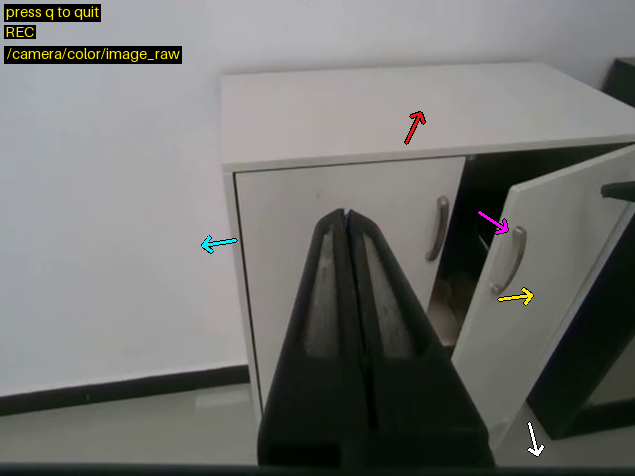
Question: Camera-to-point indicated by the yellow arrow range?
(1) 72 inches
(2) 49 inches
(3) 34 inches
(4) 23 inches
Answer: (4) 23 inches

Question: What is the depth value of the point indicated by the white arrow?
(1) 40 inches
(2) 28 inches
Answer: (1) 40 inches

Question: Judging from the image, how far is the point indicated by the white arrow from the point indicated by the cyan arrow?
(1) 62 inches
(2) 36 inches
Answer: (2) 36 inches

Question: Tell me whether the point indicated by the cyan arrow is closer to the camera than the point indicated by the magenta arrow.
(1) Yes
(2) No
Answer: (2) No

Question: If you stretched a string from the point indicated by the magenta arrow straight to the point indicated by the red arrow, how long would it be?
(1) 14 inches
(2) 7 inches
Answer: (2) 7 inches

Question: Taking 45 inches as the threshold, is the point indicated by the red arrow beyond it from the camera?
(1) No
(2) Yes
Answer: (1) No

